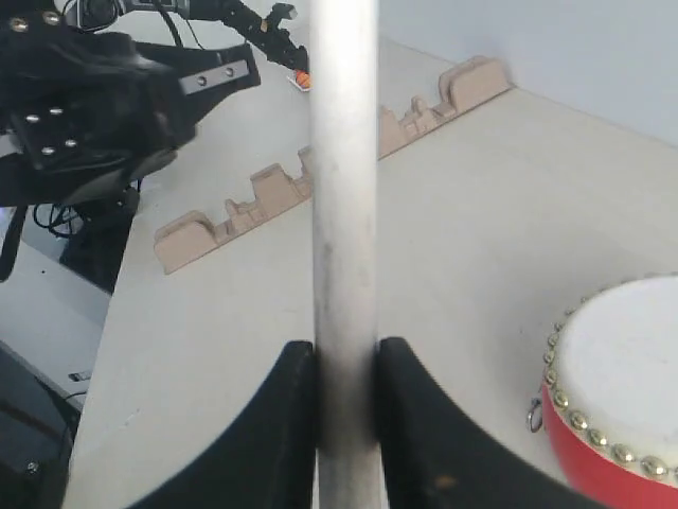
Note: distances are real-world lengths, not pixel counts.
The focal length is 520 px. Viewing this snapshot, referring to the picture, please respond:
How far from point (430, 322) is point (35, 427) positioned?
6.202 feet

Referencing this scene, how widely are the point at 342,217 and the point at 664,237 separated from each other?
1.424 ft

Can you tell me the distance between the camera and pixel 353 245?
10.4cm

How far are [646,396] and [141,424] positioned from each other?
47.3 cm

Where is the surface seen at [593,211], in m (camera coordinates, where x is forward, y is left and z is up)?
(0.500, -0.244, 0.021)

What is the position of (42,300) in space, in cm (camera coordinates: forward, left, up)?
(126.7, 70.8, -16.0)

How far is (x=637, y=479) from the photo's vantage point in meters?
0.226

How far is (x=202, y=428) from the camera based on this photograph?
0.498 metres

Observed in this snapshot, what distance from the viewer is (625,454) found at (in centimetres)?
22.6

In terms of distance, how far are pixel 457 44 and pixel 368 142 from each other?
88.0 cm

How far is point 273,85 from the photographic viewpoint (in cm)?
135.8

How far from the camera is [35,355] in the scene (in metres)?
1.308

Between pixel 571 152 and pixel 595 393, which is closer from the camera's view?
pixel 595 393

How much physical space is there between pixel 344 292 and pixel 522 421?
0.317 m

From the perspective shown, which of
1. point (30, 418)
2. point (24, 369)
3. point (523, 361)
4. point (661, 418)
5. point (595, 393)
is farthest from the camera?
point (30, 418)

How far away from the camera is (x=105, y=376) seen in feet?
2.098

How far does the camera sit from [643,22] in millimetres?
509

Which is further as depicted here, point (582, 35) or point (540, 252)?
point (582, 35)

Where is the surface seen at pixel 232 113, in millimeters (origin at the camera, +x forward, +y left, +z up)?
(1321, 265, 302)

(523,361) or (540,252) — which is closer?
(523,361)

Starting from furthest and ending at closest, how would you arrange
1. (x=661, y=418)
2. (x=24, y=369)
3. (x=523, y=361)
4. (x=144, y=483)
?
(x=24, y=369)
(x=144, y=483)
(x=523, y=361)
(x=661, y=418)

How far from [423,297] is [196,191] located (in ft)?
2.055

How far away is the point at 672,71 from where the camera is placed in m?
0.500
